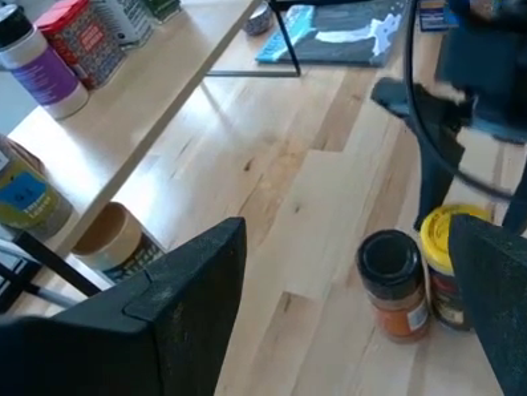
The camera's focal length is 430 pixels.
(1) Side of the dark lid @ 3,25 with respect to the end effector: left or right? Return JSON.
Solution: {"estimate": "left"}
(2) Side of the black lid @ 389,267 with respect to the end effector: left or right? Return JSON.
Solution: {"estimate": "right"}
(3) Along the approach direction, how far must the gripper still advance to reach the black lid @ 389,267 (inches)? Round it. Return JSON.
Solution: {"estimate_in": 6}
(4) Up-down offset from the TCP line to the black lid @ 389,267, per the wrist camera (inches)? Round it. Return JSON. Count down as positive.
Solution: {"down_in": 4}
